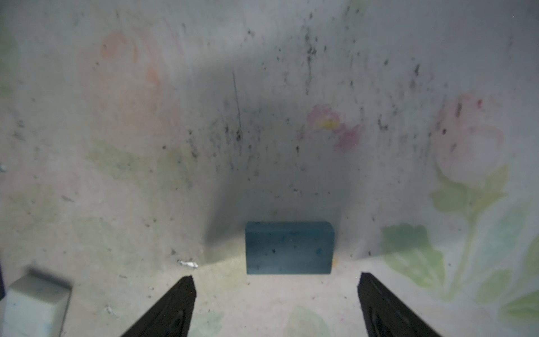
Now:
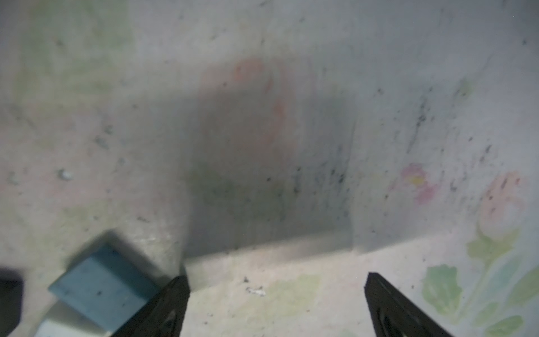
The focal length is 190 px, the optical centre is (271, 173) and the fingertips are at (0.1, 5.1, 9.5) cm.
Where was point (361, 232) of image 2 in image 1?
[281, 192]
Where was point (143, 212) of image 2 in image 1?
[66, 192]
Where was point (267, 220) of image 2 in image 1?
[175, 189]
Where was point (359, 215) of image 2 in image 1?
[272, 173]
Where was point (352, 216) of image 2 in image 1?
[264, 175]
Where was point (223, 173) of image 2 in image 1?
[121, 148]
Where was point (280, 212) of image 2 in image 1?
[185, 179]
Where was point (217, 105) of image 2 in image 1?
[97, 84]
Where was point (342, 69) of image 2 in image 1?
[202, 20]
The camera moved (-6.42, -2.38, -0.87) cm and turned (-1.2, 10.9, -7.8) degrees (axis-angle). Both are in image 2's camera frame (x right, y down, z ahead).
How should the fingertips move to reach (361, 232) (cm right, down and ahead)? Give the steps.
Same point in image 1: (281, 192)
Lens distortion: small
With the camera's turn undone = (281, 192) rotated by (1.2, -10.9, 7.8) degrees = (242, 187)
Shift in x = 242 - 361 = -119 px
Pixels from centre = 242 - 271 = -29 px
Depth = (focal length * move right - pixels from centre * move ahead) / shift = (190 * (-6.42) - (-29) * (-0.87)) / (-119) = (-1219.8 - 25.23) / (-119) = -1245.03 / (-119) = 10.5 cm
Right of the camera ≈ 5.0 cm
Down from the camera ≈ 3.0 cm
Offset = (right, down, depth) - fingertips = (5.0, 3.0, 10.5) - (0.1, 5.1, 9.5) = (4.9, -2.1, 1.0) cm
Between the fingers? no
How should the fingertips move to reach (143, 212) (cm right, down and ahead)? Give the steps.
Same point in image 1: (66, 192)
Lens distortion: small
With the camera's turn undone = (66, 192) rotated by (1.2, -10.9, 7.8) degrees = (-34, 154)
Shift in x = -34 - 143 = -177 px
Pixels from centre = -34 - 271 = -305 px
Depth = (focal length * move right - pixels from centre * move ahead) / shift = (190 * (-6.42) - (-305) * (-0.87)) / (-177) = (-1219.8 - 265.35) / (-177) = -1485.15 / (-177) = 8.4 cm
Right of the camera = (x - centre x) * depth / focal length = (143 - 271) * 8.4 / 190 = -5.7 cm
Down from the camera = (y - centre y) * depth / focal length = (212 - 173) * 8.4 / 190 = 1.7 cm
Offset = (right, down, depth) - fingertips = (-5.7, 1.7, 8.4) - (0.1, 5.1, 9.5) = (-5.8, -3.4, -1.1) cm
Between the fingers? no
